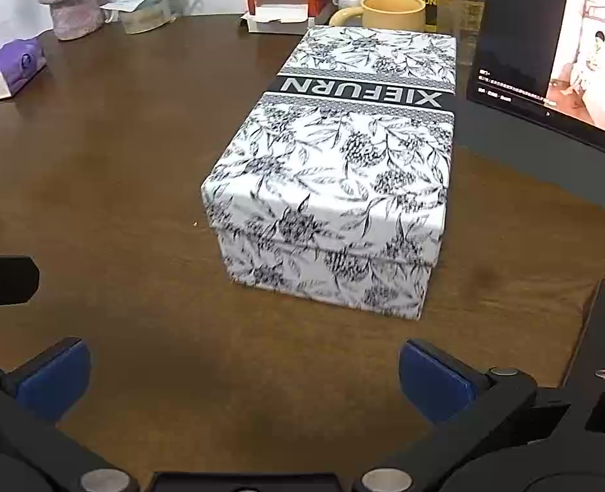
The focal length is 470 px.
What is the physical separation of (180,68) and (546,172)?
515 mm

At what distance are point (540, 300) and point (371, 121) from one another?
19.5 centimetres

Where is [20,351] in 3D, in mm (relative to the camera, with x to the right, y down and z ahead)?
(-230, 91, 342)

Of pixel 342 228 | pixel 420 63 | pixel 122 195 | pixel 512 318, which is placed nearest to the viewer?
pixel 342 228

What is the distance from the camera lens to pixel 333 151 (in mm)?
323

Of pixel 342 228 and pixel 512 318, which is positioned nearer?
pixel 342 228

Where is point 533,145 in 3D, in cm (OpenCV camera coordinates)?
(25.8, -10.6, 48.1)

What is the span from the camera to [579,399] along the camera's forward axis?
0.255 ft

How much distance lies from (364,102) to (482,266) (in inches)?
6.42

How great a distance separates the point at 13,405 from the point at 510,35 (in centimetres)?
58.0

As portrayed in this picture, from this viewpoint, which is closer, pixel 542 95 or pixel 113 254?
pixel 113 254

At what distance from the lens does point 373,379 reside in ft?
1.05

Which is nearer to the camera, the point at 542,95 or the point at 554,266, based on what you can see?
the point at 554,266

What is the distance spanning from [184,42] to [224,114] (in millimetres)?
270

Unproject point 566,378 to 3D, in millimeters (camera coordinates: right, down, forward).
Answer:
(188, 94, 294)

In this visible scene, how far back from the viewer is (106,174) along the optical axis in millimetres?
495

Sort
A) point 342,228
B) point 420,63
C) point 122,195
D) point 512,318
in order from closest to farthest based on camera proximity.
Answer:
1. point 342,228
2. point 512,318
3. point 420,63
4. point 122,195

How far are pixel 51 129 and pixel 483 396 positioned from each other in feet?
2.11

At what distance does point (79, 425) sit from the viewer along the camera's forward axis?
0.986ft

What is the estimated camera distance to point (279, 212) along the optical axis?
303mm

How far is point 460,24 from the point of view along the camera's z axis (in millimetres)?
591

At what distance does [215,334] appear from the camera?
0.35 m

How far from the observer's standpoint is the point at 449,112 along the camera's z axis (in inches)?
13.69
